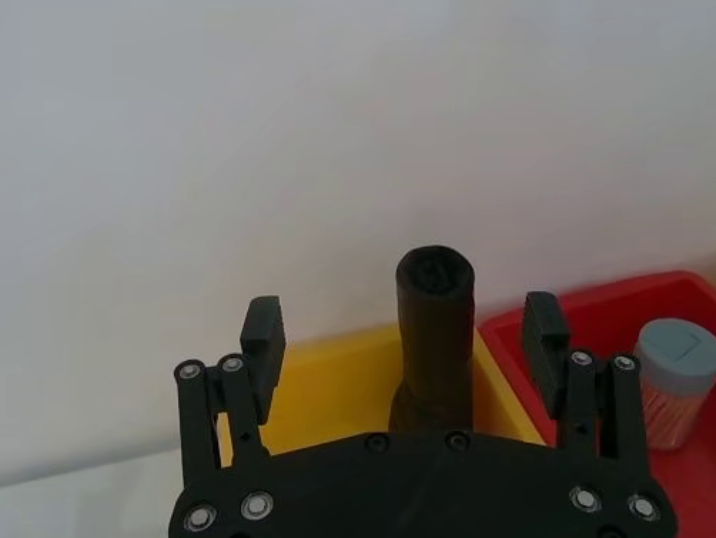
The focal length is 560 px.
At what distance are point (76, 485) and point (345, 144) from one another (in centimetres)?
31.6

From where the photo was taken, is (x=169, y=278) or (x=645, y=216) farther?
(x=645, y=216)

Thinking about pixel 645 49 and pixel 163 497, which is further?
pixel 163 497

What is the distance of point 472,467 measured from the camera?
10.9 centimetres

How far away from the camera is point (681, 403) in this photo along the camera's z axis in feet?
1.12

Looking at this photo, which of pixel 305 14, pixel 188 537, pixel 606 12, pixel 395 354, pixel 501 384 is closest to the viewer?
pixel 188 537

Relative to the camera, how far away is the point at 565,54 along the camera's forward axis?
0.32 metres

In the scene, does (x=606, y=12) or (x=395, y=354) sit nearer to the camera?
(x=606, y=12)

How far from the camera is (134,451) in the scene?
42.4 centimetres

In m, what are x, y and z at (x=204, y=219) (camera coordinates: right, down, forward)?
(-0.085, -0.028, 0.316)

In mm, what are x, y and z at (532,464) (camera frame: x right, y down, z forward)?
(34, 38, 109)

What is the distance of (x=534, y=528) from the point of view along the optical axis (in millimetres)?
97

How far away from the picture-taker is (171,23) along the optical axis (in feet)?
0.86

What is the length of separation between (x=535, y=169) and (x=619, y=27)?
9.4cm

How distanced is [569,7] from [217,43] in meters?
0.19

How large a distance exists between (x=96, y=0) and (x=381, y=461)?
241mm

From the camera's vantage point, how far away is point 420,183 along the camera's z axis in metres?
0.34

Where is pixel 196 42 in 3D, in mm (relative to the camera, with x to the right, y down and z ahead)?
(-77, -108, 268)

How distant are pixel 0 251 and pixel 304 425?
0.723 feet

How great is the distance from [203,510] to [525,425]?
0.26 meters

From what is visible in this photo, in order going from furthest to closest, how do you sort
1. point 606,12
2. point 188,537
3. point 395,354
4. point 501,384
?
point 395,354 > point 501,384 > point 606,12 > point 188,537

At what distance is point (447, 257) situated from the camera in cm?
30.8

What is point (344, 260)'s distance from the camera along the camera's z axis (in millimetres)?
354
